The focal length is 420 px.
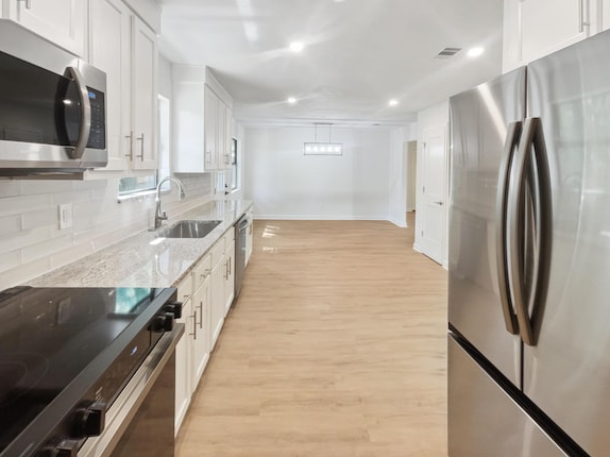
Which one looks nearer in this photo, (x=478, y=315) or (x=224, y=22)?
(x=478, y=315)

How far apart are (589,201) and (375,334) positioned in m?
2.85

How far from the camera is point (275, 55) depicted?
13.1 feet

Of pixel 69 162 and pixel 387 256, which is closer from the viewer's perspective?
pixel 69 162

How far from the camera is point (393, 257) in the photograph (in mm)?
6929

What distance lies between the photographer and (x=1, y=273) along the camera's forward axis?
1593 mm

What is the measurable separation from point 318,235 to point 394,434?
22.4ft

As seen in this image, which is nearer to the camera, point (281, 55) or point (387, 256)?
point (281, 55)

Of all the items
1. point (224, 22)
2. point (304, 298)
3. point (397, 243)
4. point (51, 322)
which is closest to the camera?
point (51, 322)

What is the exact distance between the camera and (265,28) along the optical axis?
10.6 ft

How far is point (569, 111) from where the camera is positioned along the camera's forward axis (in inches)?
43.3

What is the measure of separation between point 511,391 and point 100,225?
2256 mm

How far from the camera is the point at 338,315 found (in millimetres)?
4202

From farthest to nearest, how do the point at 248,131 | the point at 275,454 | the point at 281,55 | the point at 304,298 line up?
the point at 248,131 → the point at 304,298 → the point at 281,55 → the point at 275,454

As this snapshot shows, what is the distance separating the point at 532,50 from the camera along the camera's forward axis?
6.41ft

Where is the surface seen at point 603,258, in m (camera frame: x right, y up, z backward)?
(0.71, -0.07, -0.99)

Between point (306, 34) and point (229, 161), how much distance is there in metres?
3.14

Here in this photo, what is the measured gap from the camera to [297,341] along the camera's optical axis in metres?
3.52

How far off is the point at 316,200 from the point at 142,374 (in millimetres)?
10347

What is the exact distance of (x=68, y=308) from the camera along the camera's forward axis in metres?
1.43

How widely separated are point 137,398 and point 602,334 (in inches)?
47.9

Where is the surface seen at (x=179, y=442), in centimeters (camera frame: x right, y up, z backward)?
(-65, -110, -213)

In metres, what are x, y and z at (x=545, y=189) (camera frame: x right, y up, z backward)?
(0.69, 0.11, -1.18)
